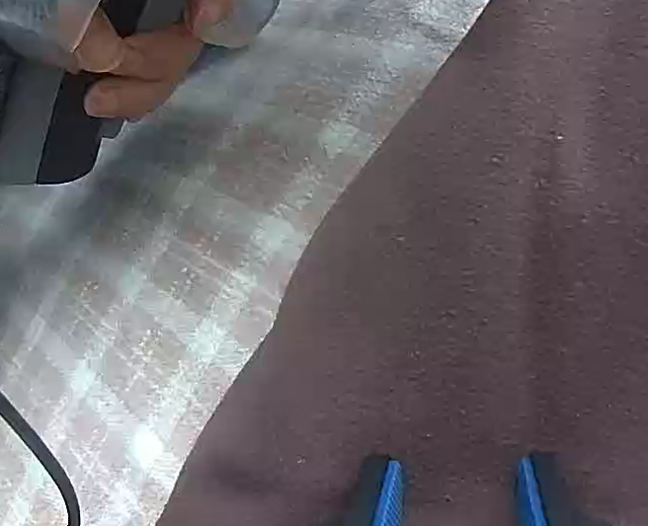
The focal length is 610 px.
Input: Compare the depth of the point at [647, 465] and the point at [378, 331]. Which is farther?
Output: Of the pair the point at [647, 465] and the point at [378, 331], the one farther out is the point at [378, 331].
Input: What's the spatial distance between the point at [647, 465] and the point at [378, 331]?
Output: The vector from the point at [647, 465] to the point at [378, 331] has a length of 0.064 meters.
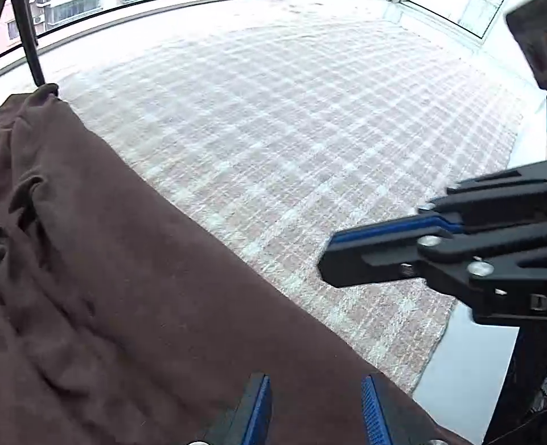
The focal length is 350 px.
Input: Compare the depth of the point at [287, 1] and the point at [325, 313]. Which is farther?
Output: Of the pair the point at [287, 1] and the point at [325, 313], the one farther out is the point at [287, 1].
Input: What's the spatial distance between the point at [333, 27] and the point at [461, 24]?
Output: The vector from the point at [333, 27] to the point at [461, 24] has a length of 0.843 meters.
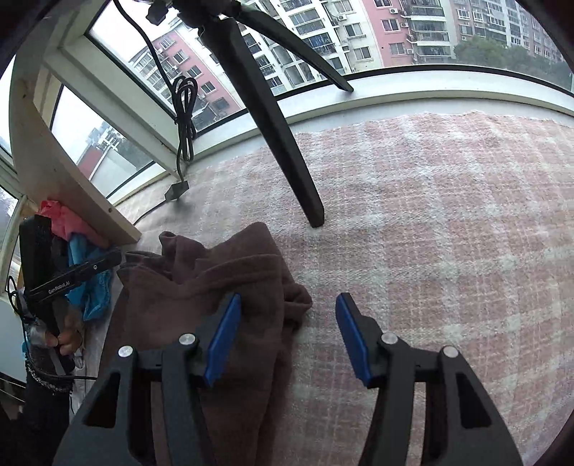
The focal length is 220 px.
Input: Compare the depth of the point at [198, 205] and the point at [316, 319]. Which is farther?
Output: Of the pair the point at [198, 205] and the point at [316, 319], the one farther out is the point at [198, 205].
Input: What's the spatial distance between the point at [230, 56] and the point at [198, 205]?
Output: The vector from the point at [230, 56] to the point at [198, 205] has a length of 0.162 meters.
